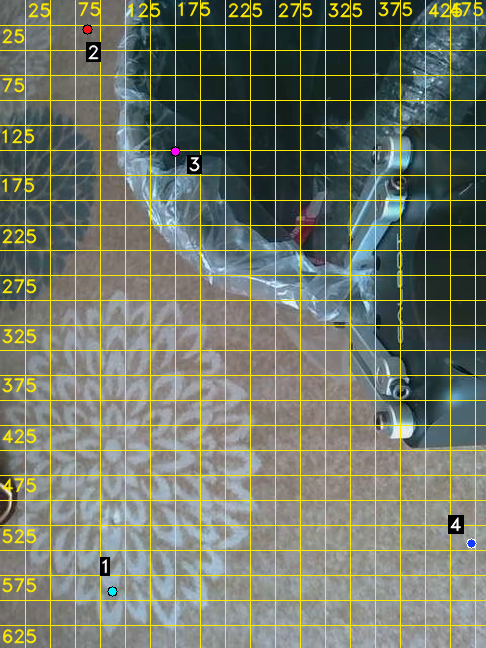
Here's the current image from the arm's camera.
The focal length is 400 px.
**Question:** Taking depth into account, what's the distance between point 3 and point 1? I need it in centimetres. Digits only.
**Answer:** 57.7

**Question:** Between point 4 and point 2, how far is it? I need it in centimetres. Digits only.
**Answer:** 95.2

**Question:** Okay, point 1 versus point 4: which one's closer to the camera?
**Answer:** point 4

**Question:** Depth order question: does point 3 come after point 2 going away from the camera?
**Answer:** No.

